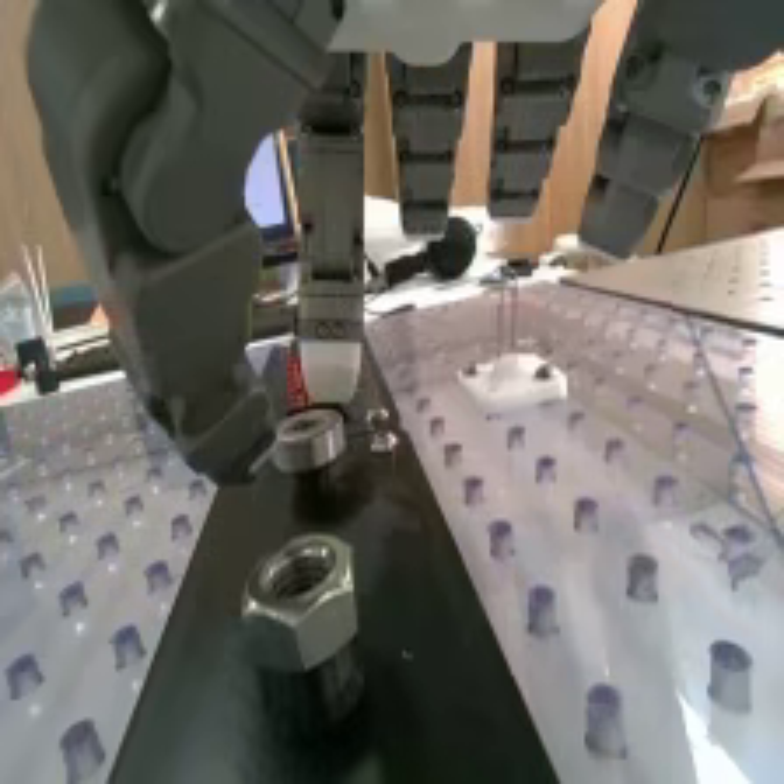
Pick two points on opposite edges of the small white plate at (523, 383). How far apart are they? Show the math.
Real span ≈ 4.5 cm
Edge pixels: (460, 383), (565, 383)
Apparent span = 565 - 460 = 105 px
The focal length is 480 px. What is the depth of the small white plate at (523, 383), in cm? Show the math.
Depth = focal length × real span / apparent span = 480 × 4.5 / 105 = 20.6 cm
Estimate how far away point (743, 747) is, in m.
0.074
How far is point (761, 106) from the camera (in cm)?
246.9
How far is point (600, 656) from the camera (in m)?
0.092
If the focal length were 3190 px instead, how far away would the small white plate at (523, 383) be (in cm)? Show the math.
Depth = focal length × real span / apparent span = 3190 × 4.5 / 105 = 136.7 cm
